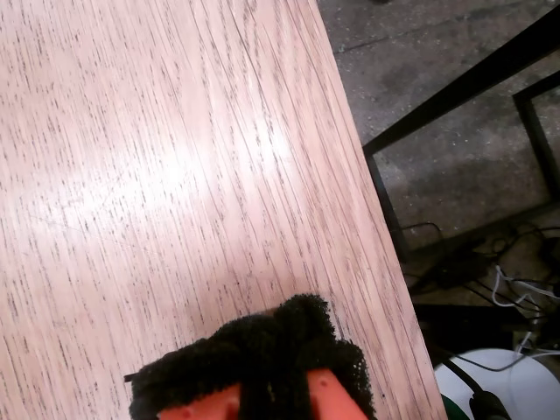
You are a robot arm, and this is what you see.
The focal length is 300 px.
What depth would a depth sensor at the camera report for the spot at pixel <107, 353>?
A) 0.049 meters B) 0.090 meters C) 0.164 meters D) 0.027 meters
B
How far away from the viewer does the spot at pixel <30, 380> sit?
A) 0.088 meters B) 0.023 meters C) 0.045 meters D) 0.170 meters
A
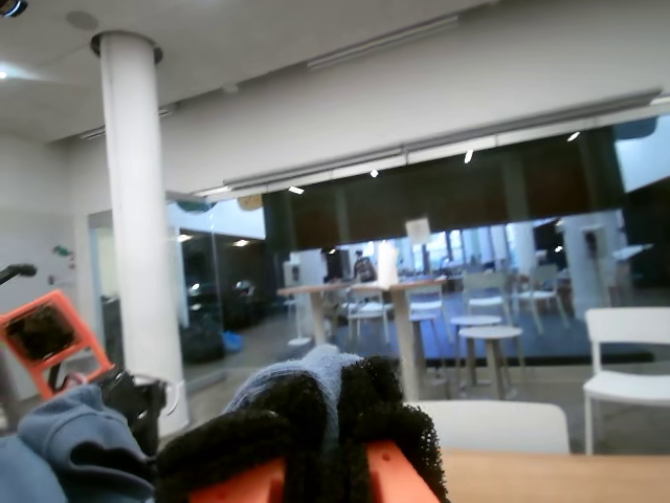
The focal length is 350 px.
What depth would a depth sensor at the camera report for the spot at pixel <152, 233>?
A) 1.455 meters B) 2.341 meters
B
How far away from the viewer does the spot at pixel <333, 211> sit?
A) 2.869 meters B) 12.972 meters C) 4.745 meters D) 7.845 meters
A
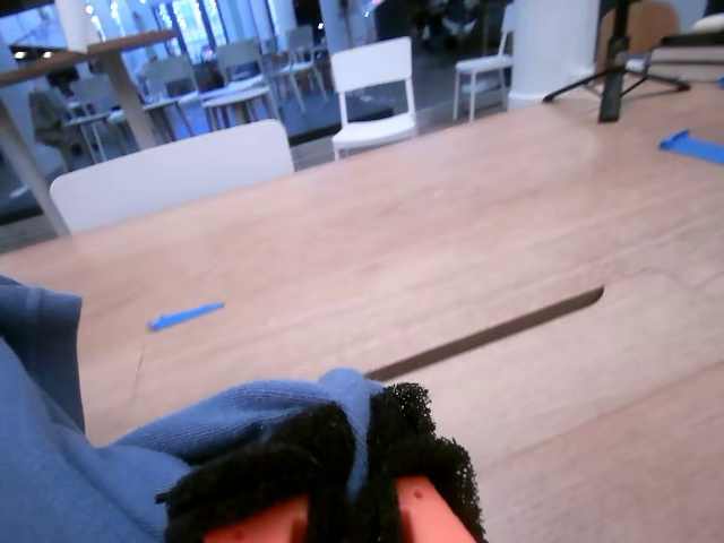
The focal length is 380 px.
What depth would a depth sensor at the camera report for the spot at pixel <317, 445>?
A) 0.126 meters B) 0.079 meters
B
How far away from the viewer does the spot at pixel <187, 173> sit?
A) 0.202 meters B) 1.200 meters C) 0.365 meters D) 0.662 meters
D
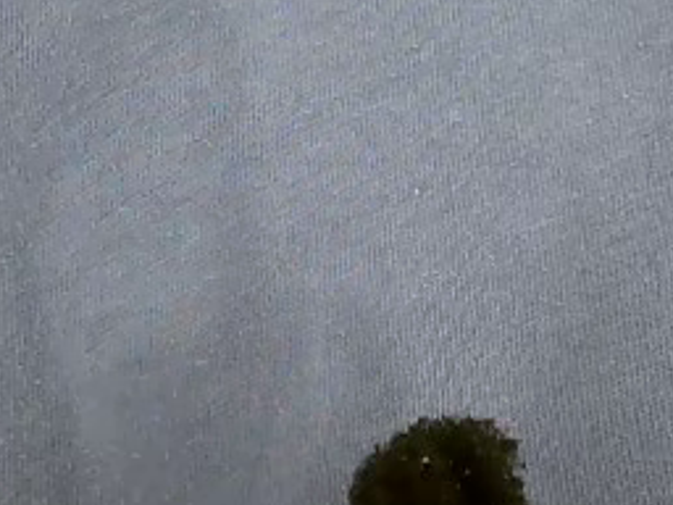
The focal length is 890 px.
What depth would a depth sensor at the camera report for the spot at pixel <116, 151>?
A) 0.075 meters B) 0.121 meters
B
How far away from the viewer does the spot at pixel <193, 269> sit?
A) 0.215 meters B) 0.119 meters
B
